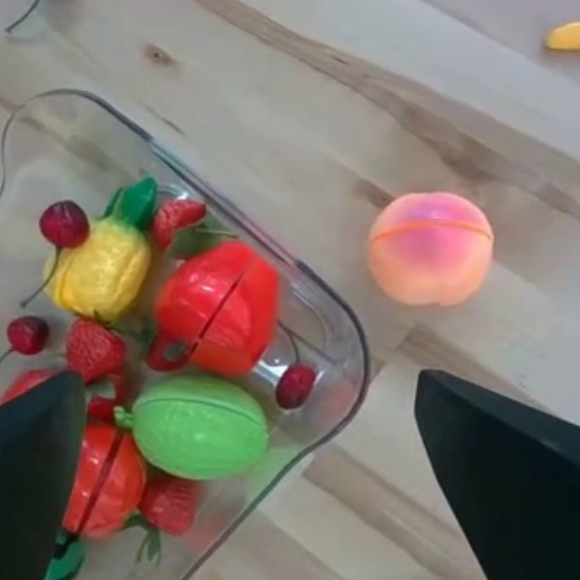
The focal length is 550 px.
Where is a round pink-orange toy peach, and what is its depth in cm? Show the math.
Location: (431, 234)
Endpoints: (367, 248), (491, 248)
Size in pixels = 491 - 367 = 124 px
True size ≈ 5.2 cm
Distance = focal length * true size / size in pixels = 550 * 5.2 / 124 = 23.1 cm
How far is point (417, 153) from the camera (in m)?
0.28
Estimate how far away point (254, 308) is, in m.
0.25
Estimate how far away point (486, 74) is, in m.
0.27
